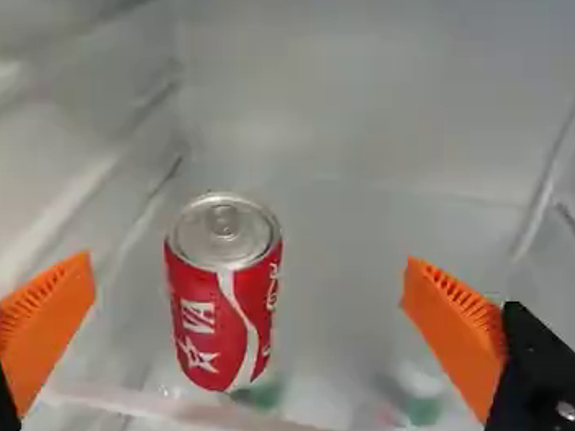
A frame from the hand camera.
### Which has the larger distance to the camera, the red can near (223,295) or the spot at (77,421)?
The spot at (77,421)

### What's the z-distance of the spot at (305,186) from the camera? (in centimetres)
Around 43.1 cm

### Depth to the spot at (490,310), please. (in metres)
Around 0.150 m

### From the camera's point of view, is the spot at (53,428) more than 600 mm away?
No

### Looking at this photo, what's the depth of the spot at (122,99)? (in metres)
Around 0.269 m

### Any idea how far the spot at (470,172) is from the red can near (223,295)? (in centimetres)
Around 31.8 cm

